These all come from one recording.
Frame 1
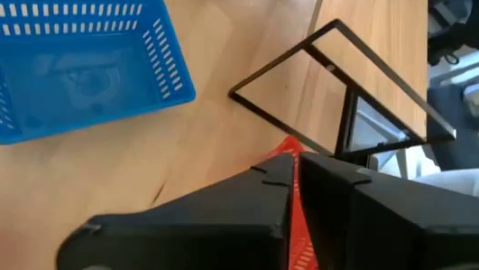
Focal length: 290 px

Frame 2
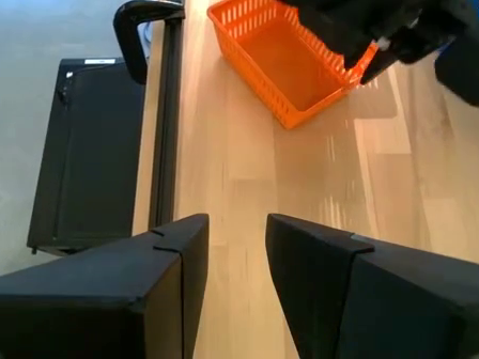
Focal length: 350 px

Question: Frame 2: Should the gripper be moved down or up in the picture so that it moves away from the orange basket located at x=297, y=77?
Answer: down

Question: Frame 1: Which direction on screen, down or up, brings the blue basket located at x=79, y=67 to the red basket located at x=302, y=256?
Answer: down

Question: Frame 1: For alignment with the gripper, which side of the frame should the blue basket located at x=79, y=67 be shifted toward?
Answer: right

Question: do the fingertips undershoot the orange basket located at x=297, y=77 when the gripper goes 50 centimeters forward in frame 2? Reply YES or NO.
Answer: NO

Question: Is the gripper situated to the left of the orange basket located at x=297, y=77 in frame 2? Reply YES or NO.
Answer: YES

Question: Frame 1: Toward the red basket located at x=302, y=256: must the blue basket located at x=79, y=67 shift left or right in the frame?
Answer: right

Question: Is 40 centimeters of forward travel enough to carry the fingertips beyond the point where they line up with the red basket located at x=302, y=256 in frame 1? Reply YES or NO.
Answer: YES

